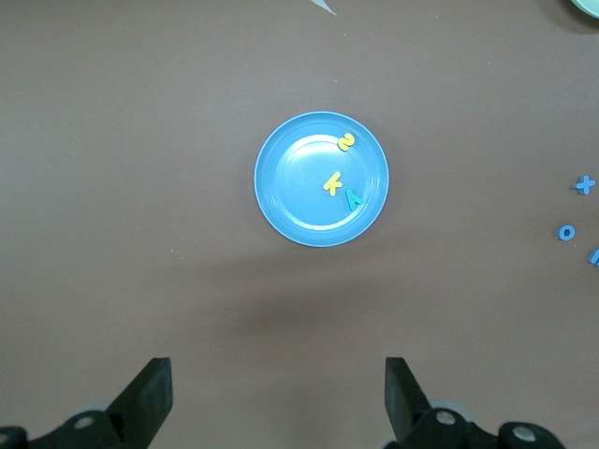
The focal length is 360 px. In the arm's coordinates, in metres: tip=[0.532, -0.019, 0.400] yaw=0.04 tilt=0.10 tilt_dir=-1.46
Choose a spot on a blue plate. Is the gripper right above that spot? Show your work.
Blue plate: at (316, 152)
Going straight down, the gripper lands at: (293, 222)
Error right in the image ≈ 0.036 m
Error up in the image ≈ 0.104 m
Image right, in the arm's axes = (cos(yaw), sin(yaw)) = (cos(0.04), sin(0.04)) = (0.999, 0.040)
Image up, in the arm's axes = (-sin(yaw), cos(yaw)) = (-0.040, 0.999)
Move = error right × image right + error up × image up = 0.036 × (0.999, 0.040) + 0.104 × (-0.040, 0.999) = (0.032, 0.105) m
Goal = tip + move = (0.532, -0.019) + (0.032, 0.105) = (0.564, 0.086) m
Distance to move = √(0.032² + 0.105²) = 0.110 m
Lined up (within 0.02 m)? 0.110 ≥ 0.02, so no
